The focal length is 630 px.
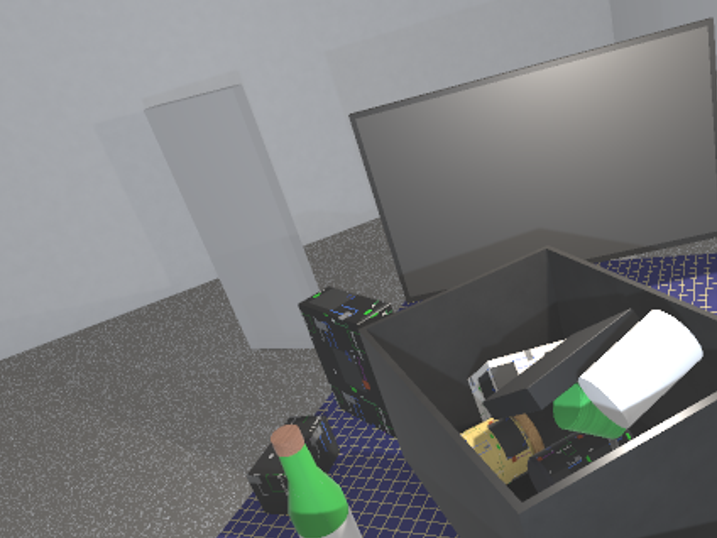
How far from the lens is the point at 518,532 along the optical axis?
47.6cm

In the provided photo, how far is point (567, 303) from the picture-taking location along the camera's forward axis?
872 mm

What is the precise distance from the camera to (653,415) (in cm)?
76.5

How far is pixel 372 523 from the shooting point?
2.625 ft

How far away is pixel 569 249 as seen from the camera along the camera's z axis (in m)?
1.05

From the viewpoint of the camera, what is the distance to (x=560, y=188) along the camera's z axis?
1011 millimetres

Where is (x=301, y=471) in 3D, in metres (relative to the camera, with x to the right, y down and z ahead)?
(-0.057, 0.205, 0.635)

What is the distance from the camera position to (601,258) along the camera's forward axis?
3.442 ft

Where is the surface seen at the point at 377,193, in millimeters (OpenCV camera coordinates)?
(35, -127, 1065)

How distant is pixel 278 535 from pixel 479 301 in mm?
416

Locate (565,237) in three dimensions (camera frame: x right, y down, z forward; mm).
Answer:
(355, -54, 1044)

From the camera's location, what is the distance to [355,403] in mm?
1003

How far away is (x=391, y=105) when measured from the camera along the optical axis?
1.00m
